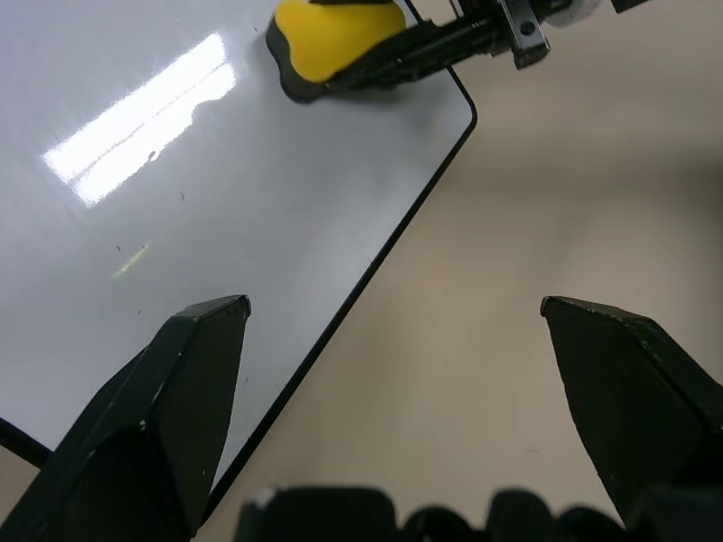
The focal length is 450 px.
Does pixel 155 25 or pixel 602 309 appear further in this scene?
pixel 155 25

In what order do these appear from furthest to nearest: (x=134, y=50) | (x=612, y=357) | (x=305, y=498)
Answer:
1. (x=134, y=50)
2. (x=612, y=357)
3. (x=305, y=498)

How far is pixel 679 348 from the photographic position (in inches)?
2.77

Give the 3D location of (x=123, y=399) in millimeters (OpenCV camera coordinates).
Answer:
(-33, 18, 61)

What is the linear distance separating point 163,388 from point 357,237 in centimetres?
15.5

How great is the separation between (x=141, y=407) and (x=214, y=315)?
0.024 metres

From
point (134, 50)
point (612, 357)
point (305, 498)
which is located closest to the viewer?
point (305, 498)

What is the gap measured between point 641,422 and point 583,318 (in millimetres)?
23

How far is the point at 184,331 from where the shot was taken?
2.87 inches

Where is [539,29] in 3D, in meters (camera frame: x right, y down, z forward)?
(0.075, -0.103, 0.186)

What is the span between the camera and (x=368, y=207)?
219mm

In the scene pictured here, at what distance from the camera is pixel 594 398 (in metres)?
0.083

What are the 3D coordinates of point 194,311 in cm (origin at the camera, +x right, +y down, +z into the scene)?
(-3.2, 0.7, 8.4)

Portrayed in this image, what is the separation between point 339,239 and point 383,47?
8.7 centimetres

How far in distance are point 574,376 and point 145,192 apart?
0.145m

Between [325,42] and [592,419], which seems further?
[325,42]

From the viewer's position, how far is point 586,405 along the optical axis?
8.6cm

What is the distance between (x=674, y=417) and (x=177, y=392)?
0.238 feet

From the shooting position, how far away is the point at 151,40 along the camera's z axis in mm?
164

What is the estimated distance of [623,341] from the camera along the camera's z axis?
7.5 centimetres

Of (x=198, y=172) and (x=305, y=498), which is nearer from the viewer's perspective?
(x=305, y=498)

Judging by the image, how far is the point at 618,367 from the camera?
0.076 meters

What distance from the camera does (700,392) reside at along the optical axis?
6.3 centimetres
